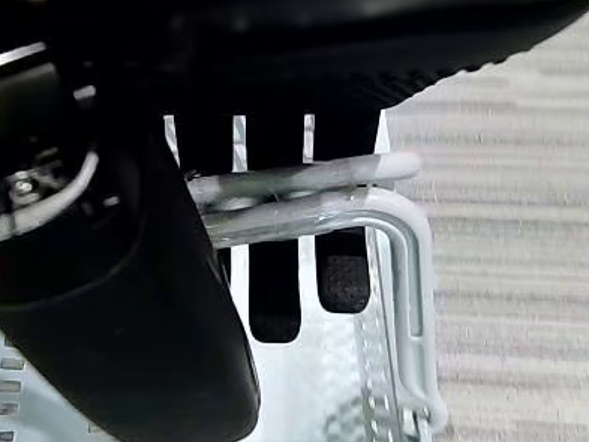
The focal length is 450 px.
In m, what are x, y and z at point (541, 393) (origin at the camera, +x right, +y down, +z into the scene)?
(0.321, 0.228, 0.619)

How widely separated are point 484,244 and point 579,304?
14.9cm

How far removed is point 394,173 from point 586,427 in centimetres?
66.4

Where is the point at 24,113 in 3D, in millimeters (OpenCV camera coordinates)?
(-32, -13, 51)

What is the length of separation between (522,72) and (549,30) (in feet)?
3.500

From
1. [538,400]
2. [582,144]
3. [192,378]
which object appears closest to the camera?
[192,378]

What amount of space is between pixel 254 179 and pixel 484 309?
2.223 ft

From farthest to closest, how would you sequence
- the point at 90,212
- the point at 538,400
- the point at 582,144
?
the point at 582,144
the point at 538,400
the point at 90,212

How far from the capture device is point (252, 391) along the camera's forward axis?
91 mm

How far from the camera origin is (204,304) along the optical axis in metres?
0.069

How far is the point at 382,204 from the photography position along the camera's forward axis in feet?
0.310

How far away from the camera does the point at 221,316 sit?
7.4cm

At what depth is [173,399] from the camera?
7.4 cm

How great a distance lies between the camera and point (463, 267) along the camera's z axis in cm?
73.3

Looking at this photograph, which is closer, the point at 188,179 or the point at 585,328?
the point at 188,179

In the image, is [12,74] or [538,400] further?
[538,400]

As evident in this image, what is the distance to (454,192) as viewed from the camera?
82.5cm

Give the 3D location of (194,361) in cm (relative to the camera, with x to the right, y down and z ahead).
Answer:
(-1.7, 2.3, 7.2)

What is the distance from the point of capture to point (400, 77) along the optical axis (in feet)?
0.232

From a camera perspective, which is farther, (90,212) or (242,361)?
(242,361)

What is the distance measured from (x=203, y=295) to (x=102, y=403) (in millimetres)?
25

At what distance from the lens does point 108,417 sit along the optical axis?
0.073m

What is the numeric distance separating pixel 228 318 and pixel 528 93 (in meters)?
1.043
